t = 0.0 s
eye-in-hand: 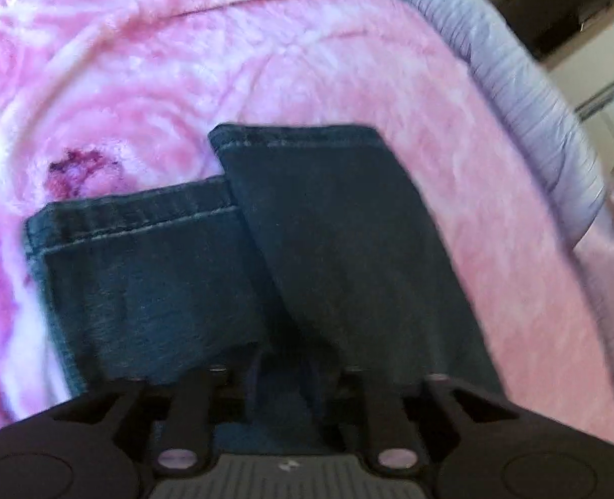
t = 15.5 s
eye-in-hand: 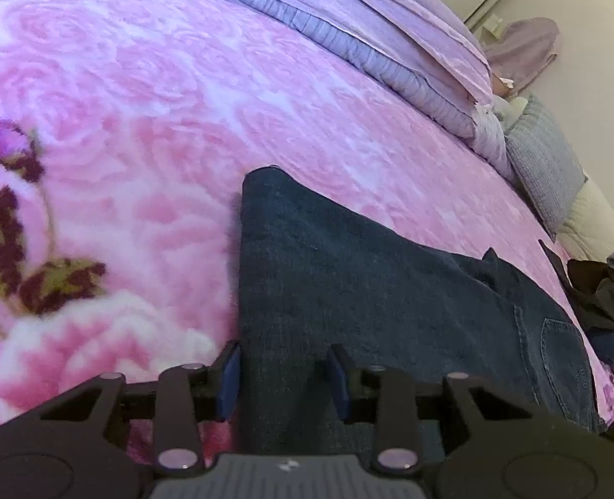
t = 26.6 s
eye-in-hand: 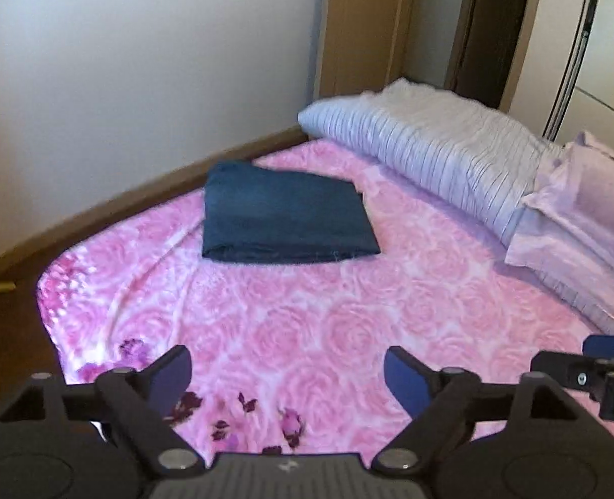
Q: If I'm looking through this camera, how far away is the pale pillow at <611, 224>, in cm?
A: 56.6
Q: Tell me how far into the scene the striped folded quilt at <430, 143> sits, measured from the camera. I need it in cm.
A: 82.0
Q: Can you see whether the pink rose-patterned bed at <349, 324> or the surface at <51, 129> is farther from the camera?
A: surface at <51, 129>
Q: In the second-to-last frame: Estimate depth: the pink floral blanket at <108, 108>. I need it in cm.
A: 21.3
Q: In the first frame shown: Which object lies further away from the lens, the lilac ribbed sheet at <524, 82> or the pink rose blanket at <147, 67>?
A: lilac ribbed sheet
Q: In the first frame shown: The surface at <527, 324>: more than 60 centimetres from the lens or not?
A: no
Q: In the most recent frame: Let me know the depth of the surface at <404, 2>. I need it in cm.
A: 191.7
